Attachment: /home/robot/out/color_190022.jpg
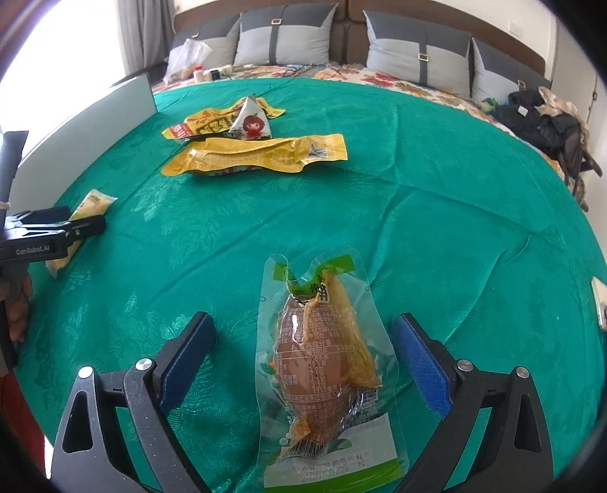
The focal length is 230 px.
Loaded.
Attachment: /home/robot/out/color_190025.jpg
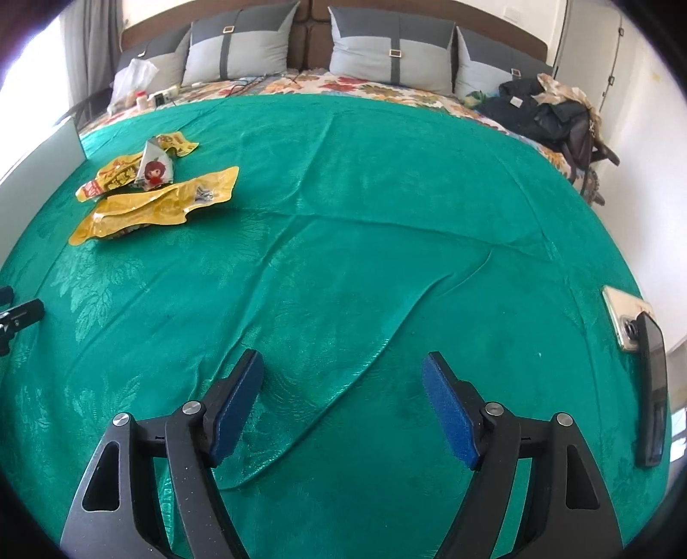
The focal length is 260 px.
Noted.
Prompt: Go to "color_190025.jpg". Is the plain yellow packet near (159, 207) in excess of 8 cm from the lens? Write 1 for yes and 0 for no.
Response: 1

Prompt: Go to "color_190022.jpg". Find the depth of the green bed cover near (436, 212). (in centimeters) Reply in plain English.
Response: About 16.2 cm from the camera.

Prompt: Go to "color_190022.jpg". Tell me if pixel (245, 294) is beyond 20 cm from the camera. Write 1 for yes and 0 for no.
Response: 0

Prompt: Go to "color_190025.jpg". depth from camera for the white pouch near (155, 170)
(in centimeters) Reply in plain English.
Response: Approximately 19.1 cm.

